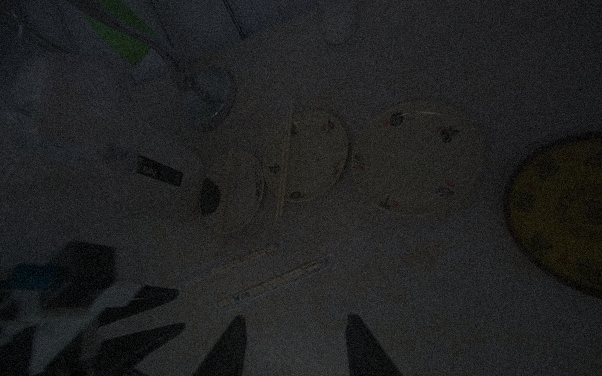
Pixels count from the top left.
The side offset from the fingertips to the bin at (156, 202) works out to twenty-four centimetres to the left.
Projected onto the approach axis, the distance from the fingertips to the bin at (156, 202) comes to twenty-five centimetres.
